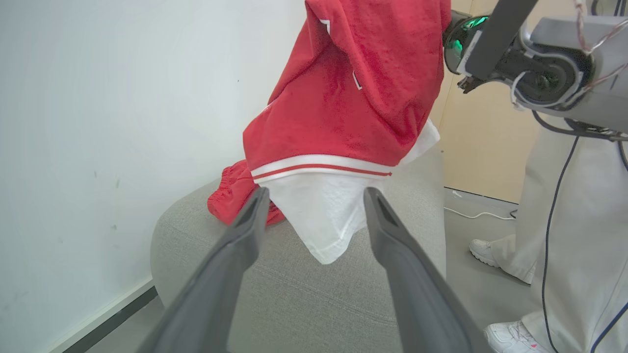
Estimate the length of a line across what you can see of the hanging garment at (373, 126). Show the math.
Real size ≈ 17.0 cm
Edges: (278, 81), (427, 151)
Size in the image = √((427 - 278)² + (151 - 81)²) = 165 px
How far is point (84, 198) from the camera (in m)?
0.445
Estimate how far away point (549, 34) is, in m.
0.169
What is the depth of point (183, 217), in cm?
45.2
